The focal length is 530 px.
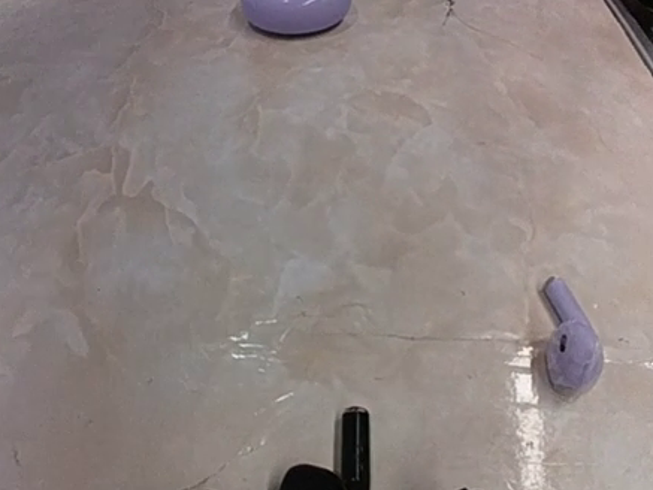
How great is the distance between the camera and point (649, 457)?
106 millimetres

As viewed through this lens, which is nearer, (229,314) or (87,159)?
(229,314)

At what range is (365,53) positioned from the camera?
8.18 inches

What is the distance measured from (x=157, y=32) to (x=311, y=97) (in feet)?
0.307

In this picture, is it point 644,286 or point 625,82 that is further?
point 625,82

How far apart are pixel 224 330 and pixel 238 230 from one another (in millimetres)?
32

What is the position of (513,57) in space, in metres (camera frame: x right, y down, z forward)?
(0.080, -0.081, 0.208)

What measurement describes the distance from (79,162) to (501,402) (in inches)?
6.04

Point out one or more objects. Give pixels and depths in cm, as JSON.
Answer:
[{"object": "black earbud", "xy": [330, 486], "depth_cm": 9.7}, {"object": "lavender earbud", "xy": [571, 347], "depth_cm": 11.2}]

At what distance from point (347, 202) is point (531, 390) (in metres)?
0.075

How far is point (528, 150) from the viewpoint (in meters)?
0.171

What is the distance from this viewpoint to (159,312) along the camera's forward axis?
133 mm

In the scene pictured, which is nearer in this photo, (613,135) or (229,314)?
(229,314)

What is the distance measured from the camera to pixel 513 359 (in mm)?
124

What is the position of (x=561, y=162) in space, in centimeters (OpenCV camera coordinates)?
(8.0, -2.9, 16.8)

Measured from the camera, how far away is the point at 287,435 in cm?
11.4

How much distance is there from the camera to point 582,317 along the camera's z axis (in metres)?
0.126

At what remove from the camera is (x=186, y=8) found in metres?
0.238
